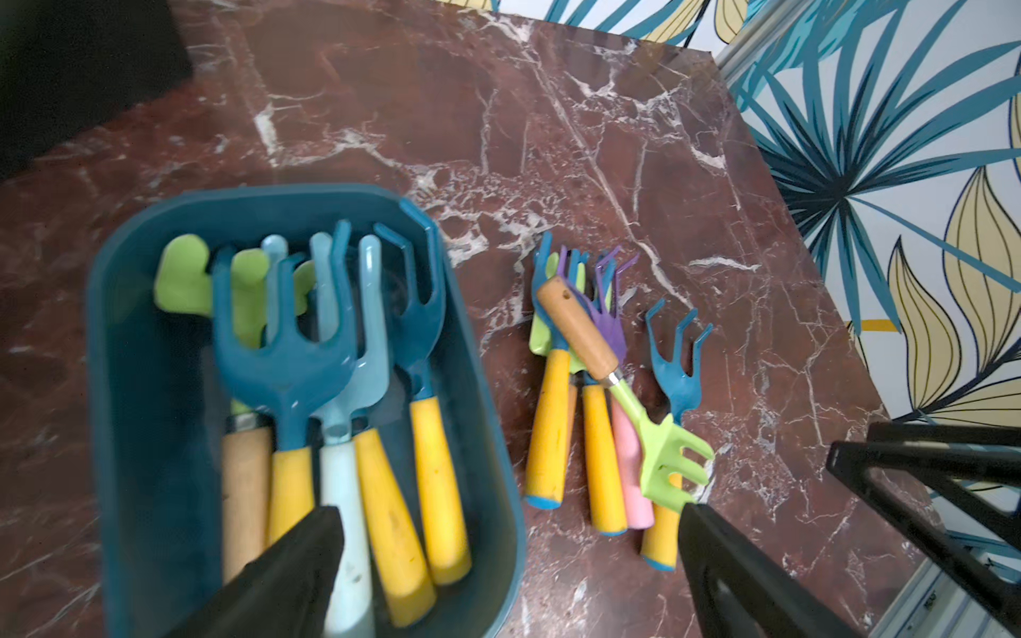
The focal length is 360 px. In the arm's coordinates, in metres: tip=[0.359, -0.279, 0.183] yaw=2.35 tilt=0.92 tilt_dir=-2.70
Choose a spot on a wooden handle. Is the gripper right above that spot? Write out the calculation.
Wooden handle: pixel (561, 307)
Spot straight below the gripper: (416, 491)
Gap right in the image ≈ 0.087 m
Gap up in the image ≈ 0.114 m
Image right, in the arm's axes = (cos(yaw), sin(yaw)) = (cos(2.35), sin(2.35)) = (-0.703, 0.711)
Image up, in the arm's axes = (-sin(yaw), cos(yaw)) = (-0.711, -0.703)
Move = gap right * image right + gap up * image up = 0.087 * (-0.703, 0.711) + 0.114 * (-0.711, -0.703) = (-0.142, -0.018) m
Goal = tip + move = (0.359, -0.279) + (-0.142, -0.018) = (0.217, -0.297) m
Length of the move = sqrt((-0.142)^2 + (-0.018)^2) = 0.143 m
Lined up (within 0.02 m)? 0.143 >= 0.02, so no
